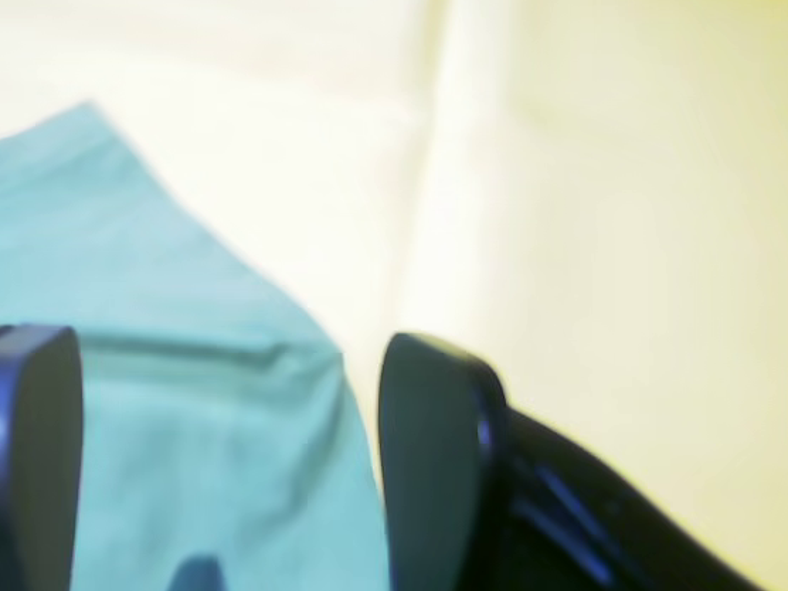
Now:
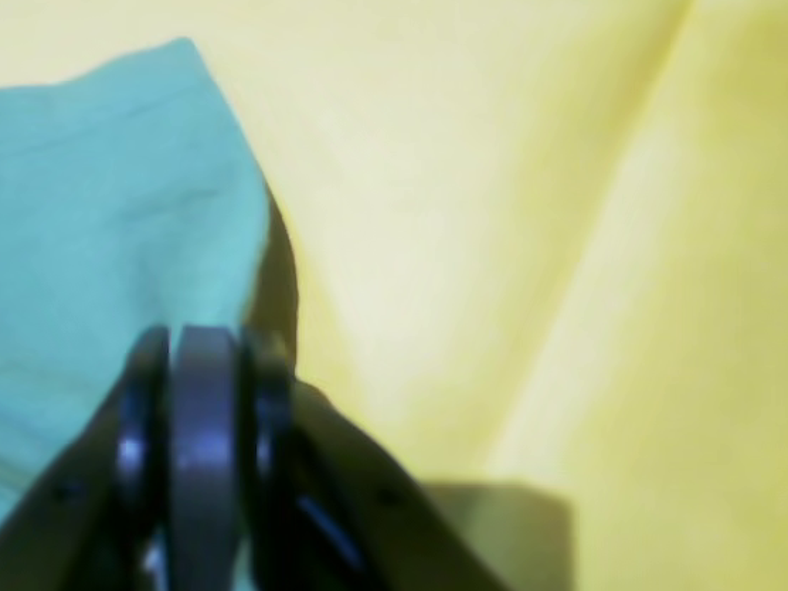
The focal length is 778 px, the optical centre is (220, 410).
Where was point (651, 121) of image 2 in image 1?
[428, 184]
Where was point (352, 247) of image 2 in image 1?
[273, 263]
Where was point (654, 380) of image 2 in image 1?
[468, 318]
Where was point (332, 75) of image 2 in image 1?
[243, 176]
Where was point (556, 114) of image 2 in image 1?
[375, 185]
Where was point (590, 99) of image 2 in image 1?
[392, 177]
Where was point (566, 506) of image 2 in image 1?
hidden
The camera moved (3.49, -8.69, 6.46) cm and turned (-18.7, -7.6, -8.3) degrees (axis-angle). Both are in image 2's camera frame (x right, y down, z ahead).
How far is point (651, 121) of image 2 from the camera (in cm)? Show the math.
Match in image 1: (428, 184)
Lens distortion: small
Corrected for the turn = (428, 184) rotated by (18.7, 7.6, 8.3) degrees = (649, -103)
Shift in y = -103 - 121 = -224 px
Pixels from centre = -103 - 410 = -513 px
Depth = (focal length * move down - pixels from centre * move ahead) / shift = (778 * (-8.69) - (-513) * 6.46) / (-224) = (-6760.82 - (-3313.98)) / (-224) = -3446.84 / (-224) = 15.4 cm
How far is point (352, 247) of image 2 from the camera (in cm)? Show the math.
Match in image 1: (273, 263)
Lens distortion: small
Corrected for the turn = (273, 263) rotated by (18.7, 7.6, 8.3) degrees = (437, -15)
Shift in y = -15 - 247 = -262 px
Pixels from centre = -15 - 410 = -425 px
Depth = (focal length * move down - pixels from centre * move ahead) / shift = (778 * (-8.69) - (-425) * 6.46) / (-262) = (-6760.82 - (-2745.5)) / (-262) = -4015.32 / (-262) = 15.3 cm
